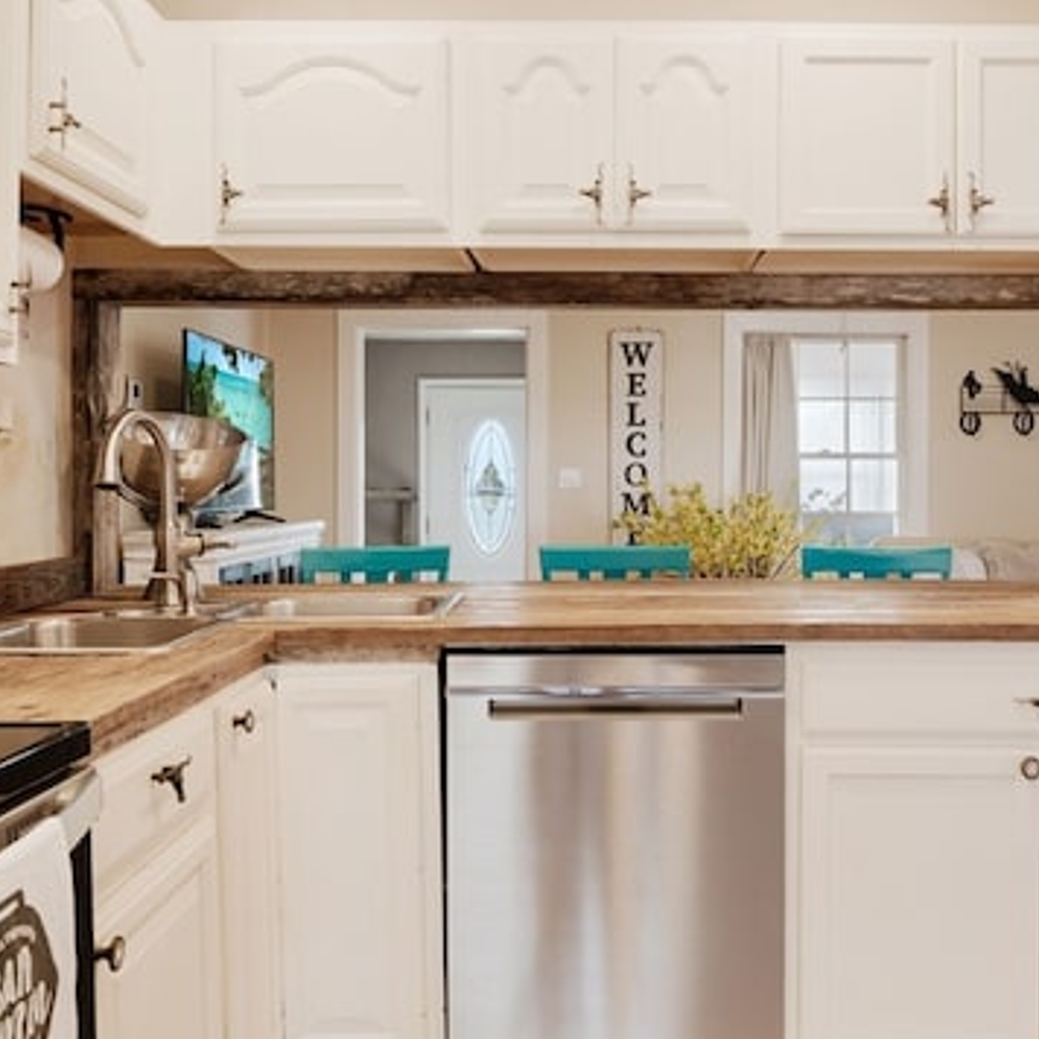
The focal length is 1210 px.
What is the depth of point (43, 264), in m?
2.119
